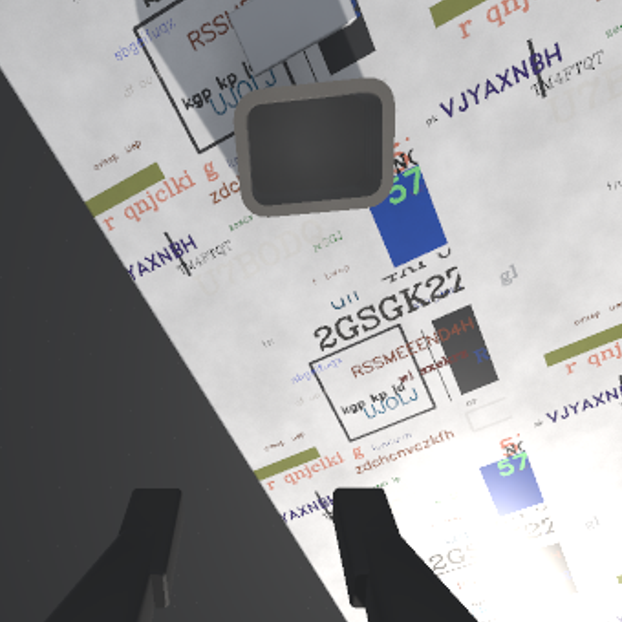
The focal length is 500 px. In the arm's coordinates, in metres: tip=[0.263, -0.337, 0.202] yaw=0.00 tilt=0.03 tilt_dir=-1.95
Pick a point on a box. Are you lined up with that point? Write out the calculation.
Box: pixel (293, 15)
Spot straight below the gripper: (258, 226)
Offset right in the image ~ 0.023 m
Offset up in the image ~ 0.129 m
Image right, in the arm's axes = (cos(yaw), sin(yaw)) = (cos(0.00), sin(0.00)) = (1.000, 0.000)
Image up, in the arm's axes = (-sin(yaw), cos(yaw)) = (0.000, 1.000)
Move = offset right * image right + offset up * image up = 0.023 * (1.000, 0.000) + 0.129 * (0.000, 1.000) = (0.023, 0.129) m
New position = tip + move = (0.263, -0.337) + (0.023, 0.129) = (0.286, -0.208) m
Distance to move = sqrt(0.023**2 + 0.129**2) = 0.131 m
Lined up (within 0.02 m)? 0.131 >= 0.02, so no
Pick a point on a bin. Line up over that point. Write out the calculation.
Bin: pixel (315, 147)
Spot straight below the gripper: (258, 226)
Offset right in the image ~ 0.040 m
Offset up in the image ~ 0.054 m
Image right, in the arm's axes = (cos(yaw), sin(yaw)) = (cos(0.00), sin(0.00)) = (1.000, 0.000)
Image up, in the arm's axes = (-sin(yaw), cos(yaw)) = (0.000, 1.000)
Move = offset right * image right + offset up * image up = 0.040 * (1.000, 0.000) + 0.054 * (0.000, 1.000) = (0.040, 0.054) m
New position = tip + move = (0.263, -0.337) + (0.040, 0.054) = (0.303, -0.283) m
Distance to move = sqrt(0.040**2 + 0.054**2) = 0.067 m
Lined up before moving (within 0.02 m)? 0.067 >= 0.02, so no
